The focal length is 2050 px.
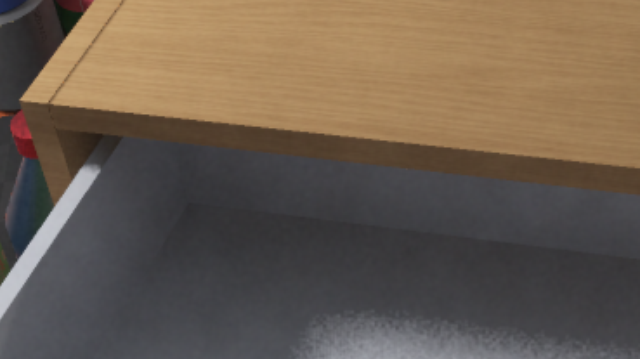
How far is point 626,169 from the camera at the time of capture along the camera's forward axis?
659 mm

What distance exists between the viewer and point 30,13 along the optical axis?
1.332 m

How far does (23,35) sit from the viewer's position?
133.6 centimetres

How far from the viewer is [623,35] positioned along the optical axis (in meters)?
0.712

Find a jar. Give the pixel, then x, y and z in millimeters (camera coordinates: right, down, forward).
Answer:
(0, 23), at (-207, -101, 1326)
